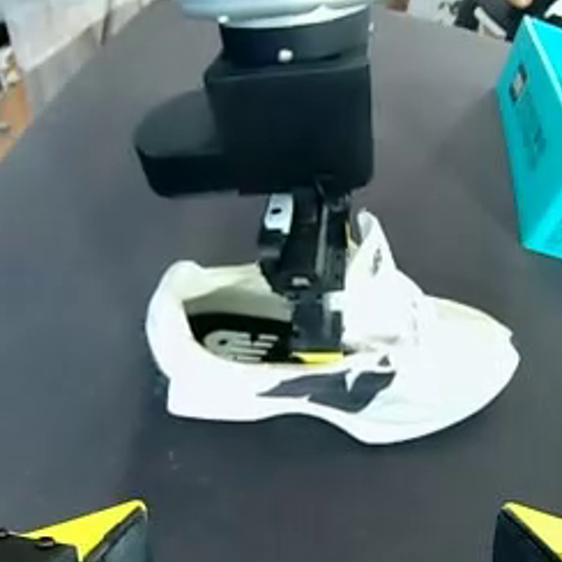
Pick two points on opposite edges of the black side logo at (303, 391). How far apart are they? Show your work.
Real size: about 8.0 cm
Edge pixels: (263, 391), (378, 391)
Apparent size = 378 - 263 = 115 px
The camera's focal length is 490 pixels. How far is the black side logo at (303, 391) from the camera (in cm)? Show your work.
Distance from the camera = focal length * real size / apparent size = 490 * 8.0 / 115 = 34.1 cm
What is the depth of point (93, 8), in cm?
75.4
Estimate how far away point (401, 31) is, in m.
0.746
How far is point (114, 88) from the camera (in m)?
0.572
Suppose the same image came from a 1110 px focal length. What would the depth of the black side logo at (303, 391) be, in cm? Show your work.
Distance from the camera = focal length * real size / apparent size = 1110 * 8.0 / 115 = 77.2 cm
